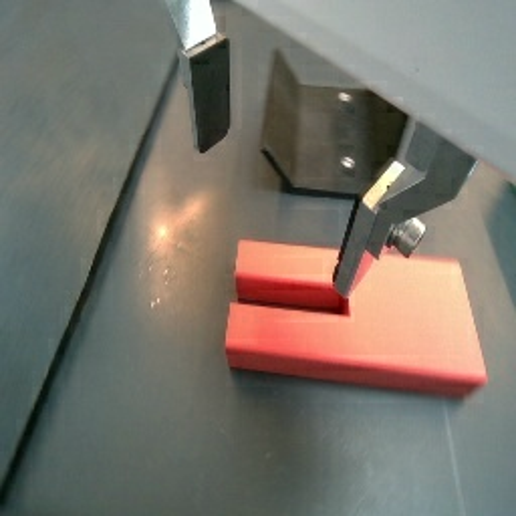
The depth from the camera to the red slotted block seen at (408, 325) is 19.1 cm.
